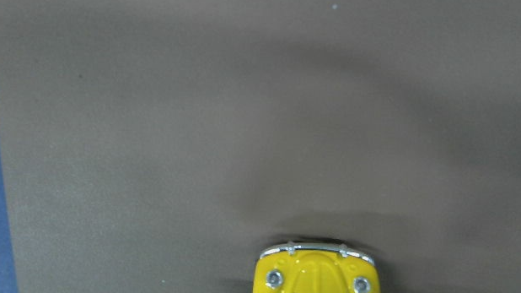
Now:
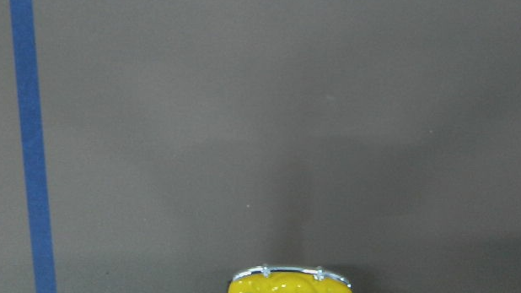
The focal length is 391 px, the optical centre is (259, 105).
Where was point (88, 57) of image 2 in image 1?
out of view
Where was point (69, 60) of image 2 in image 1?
out of view
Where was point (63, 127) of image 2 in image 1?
out of view
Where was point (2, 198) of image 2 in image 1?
out of view
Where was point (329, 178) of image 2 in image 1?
out of view
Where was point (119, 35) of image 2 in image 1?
out of view
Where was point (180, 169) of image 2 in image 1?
out of view
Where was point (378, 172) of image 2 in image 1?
out of view
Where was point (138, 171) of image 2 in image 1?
out of view
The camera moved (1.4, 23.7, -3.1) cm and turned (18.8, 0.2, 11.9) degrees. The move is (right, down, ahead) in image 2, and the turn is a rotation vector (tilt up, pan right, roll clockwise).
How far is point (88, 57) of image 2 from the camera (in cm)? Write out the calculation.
Match in image 1: out of view, so can't triangulate
Estimated depth ≈ 17.7 cm
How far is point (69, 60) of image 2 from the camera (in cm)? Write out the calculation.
Match in image 1: out of view, so can't triangulate
Estimated depth ≈ 17.7 cm
